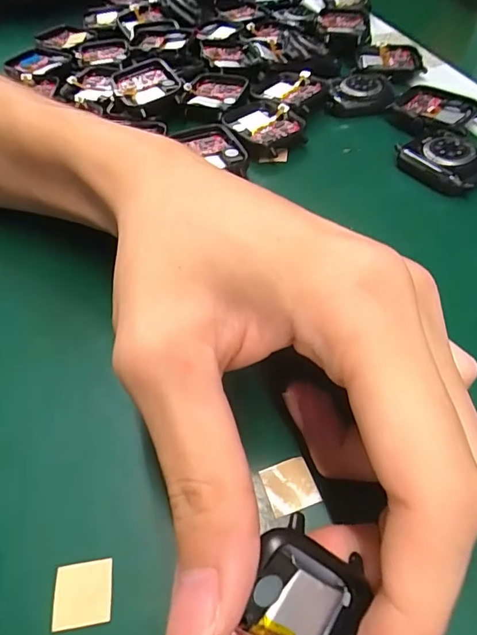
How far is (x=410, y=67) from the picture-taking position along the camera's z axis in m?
0.30

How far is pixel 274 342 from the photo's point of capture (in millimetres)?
114

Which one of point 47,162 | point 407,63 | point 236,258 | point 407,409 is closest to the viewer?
point 407,409

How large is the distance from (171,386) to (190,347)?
0.035 feet

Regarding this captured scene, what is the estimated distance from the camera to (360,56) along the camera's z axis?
0.31m

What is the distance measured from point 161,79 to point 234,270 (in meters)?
0.22

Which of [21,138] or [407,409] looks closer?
[407,409]

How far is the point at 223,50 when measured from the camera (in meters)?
0.32

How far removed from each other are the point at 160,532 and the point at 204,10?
392 millimetres

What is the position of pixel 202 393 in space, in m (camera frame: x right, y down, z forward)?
(-0.009, 0.018, 0.108)

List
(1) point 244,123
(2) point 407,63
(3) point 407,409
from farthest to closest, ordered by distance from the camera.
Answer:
1. (2) point 407,63
2. (1) point 244,123
3. (3) point 407,409

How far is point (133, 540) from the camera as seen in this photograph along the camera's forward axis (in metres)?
0.13

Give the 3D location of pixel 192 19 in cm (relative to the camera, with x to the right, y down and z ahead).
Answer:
(-3.6, -23.4, 35.3)

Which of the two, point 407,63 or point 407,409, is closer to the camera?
point 407,409

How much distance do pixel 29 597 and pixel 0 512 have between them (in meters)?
0.03

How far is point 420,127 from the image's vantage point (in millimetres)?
250

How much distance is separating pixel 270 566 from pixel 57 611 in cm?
6.5

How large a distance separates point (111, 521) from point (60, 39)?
36.4cm

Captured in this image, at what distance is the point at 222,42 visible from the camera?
33.3 centimetres

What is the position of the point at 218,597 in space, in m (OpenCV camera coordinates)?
(-0.004, 0.055, 0.089)

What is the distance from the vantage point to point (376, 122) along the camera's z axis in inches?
10.78

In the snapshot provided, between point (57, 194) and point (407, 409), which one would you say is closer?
point (407, 409)

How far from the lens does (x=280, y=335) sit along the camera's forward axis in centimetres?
11.1
